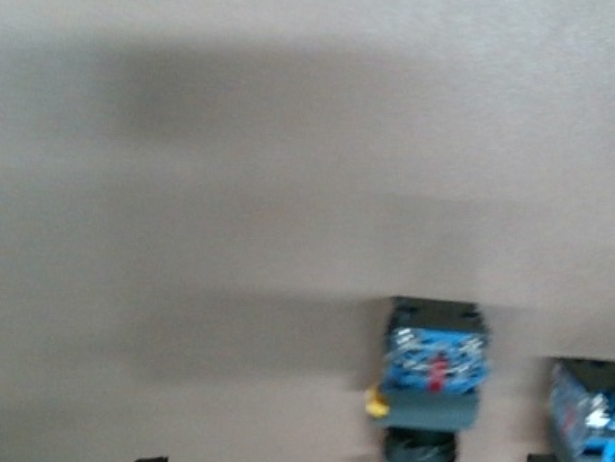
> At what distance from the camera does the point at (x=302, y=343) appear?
Around 23.3 cm.
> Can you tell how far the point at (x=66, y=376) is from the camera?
Around 24.7 cm.
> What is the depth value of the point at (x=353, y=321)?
Around 22.8 cm.
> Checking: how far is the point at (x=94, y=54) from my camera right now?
Around 20.8 cm.
